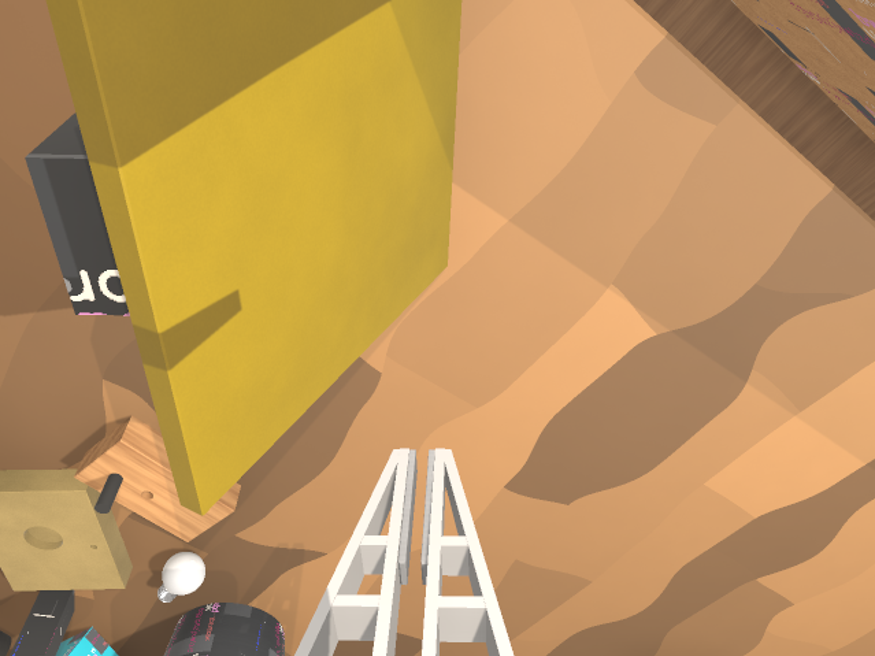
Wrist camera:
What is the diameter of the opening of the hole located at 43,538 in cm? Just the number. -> 2.2
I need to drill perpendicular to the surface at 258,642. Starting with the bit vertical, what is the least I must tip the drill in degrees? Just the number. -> 85
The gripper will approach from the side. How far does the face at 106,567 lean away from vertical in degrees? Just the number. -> 89
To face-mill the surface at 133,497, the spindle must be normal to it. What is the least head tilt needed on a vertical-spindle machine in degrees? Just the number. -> 0
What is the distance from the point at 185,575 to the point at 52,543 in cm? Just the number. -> 8.1
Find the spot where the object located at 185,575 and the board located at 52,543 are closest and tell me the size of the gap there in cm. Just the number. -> 2.0
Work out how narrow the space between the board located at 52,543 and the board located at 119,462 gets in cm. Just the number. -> 0.8
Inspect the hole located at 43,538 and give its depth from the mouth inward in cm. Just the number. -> 0.5
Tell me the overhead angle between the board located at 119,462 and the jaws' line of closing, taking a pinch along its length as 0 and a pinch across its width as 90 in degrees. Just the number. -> 52
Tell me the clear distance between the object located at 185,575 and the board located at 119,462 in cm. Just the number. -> 2.7
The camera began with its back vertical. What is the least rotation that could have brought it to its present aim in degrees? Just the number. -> 54
